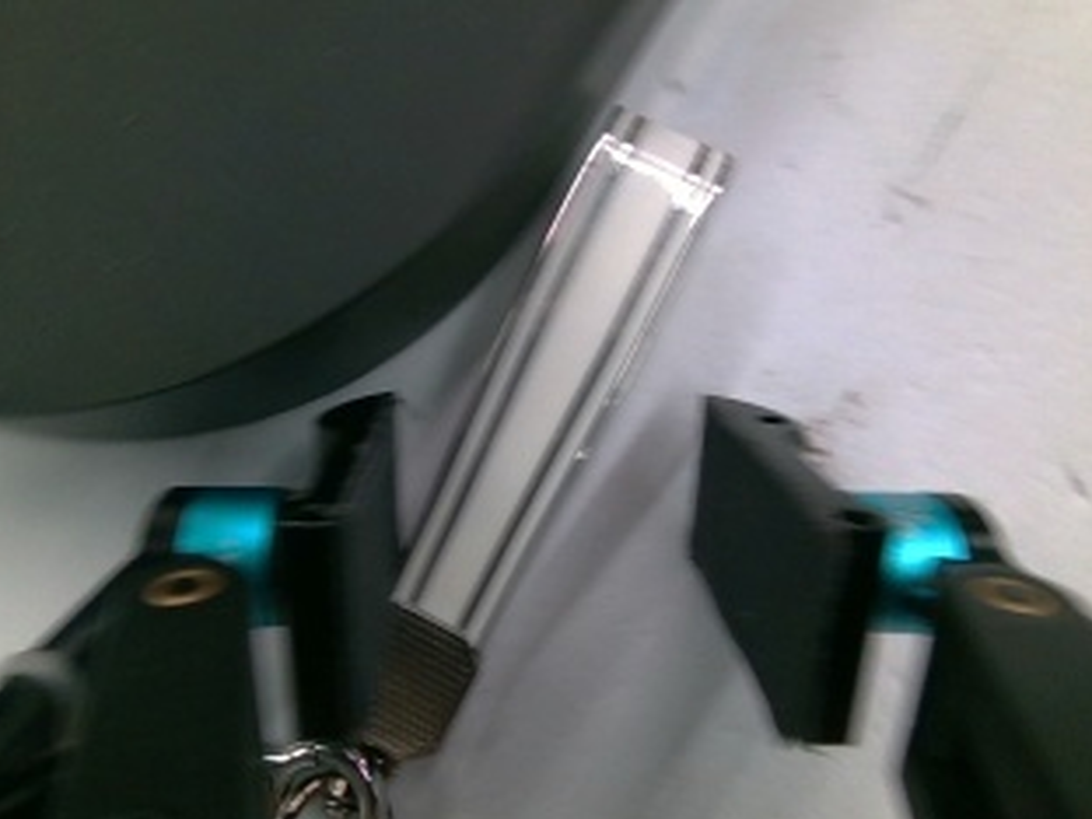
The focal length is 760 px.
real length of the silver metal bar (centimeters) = 8.2
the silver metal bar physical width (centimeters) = 1.9
